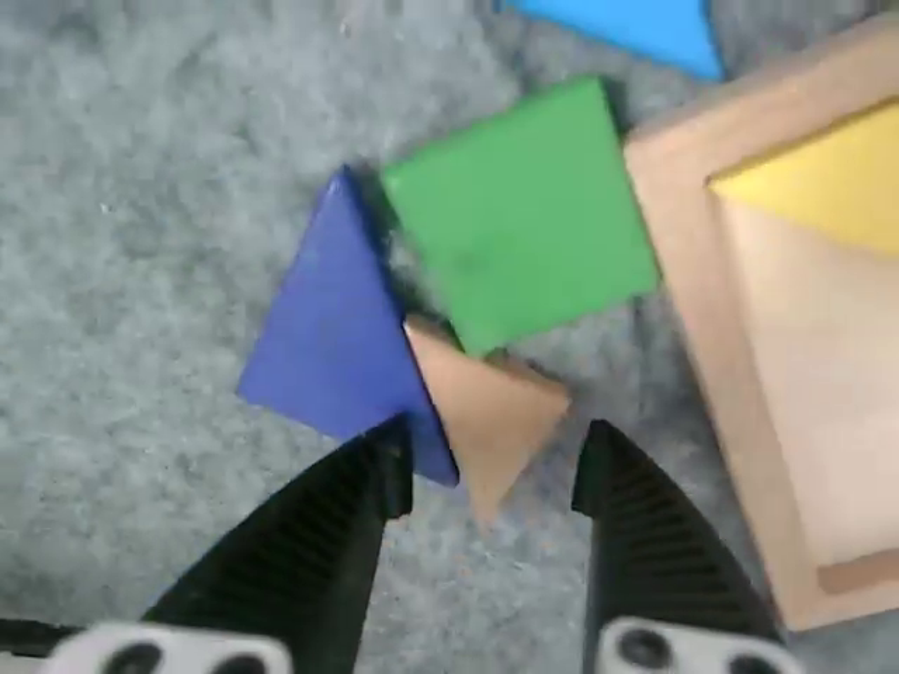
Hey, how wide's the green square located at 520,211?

3.4 cm.

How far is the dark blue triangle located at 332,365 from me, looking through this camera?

11.8 cm.

